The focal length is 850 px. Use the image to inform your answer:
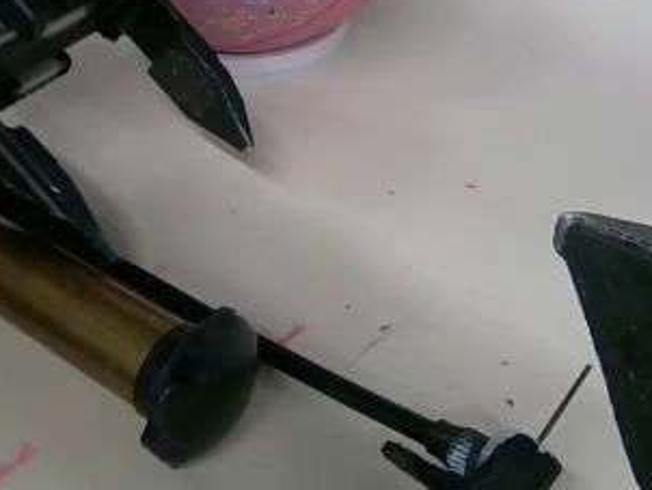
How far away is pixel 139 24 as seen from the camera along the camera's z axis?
32.4cm

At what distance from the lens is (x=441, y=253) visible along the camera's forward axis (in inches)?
12.57

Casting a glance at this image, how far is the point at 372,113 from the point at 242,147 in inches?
2.68

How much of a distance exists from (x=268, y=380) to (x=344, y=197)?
0.09 meters

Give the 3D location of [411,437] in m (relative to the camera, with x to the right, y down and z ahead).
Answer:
(0.024, 0.055, 0.254)

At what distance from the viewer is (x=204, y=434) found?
237 millimetres

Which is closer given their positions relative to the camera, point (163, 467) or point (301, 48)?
point (163, 467)

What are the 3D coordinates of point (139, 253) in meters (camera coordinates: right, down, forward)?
(-0.068, 0.003, 0.303)

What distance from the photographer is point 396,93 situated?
39.3cm

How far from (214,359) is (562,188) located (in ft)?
0.59

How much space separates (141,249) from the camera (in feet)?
1.00

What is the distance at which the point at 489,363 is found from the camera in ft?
0.93

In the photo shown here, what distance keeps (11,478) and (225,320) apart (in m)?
0.08

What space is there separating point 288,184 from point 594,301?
0.802 ft

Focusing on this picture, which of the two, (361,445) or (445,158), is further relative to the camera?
(445,158)

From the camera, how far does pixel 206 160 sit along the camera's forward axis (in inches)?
13.59

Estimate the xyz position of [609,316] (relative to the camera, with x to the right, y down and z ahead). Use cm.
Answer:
(3.0, 0.8, 9.8)

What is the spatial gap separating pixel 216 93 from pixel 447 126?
0.11 metres

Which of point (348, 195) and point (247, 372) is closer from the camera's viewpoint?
point (247, 372)

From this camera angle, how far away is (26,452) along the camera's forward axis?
0.24 metres

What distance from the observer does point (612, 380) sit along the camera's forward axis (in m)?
0.10
